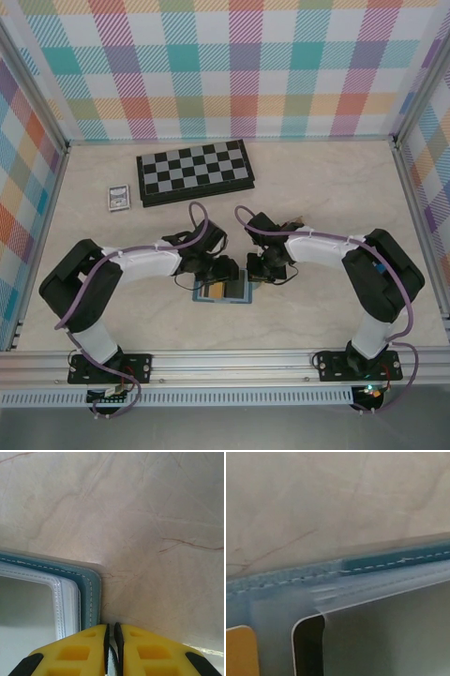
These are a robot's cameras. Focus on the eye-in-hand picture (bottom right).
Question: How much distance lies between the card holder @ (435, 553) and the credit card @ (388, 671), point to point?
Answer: 3.3 cm.

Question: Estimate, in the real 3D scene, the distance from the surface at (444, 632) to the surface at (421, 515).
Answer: 3.3 cm.

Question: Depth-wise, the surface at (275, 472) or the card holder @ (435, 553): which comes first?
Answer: The surface at (275, 472).

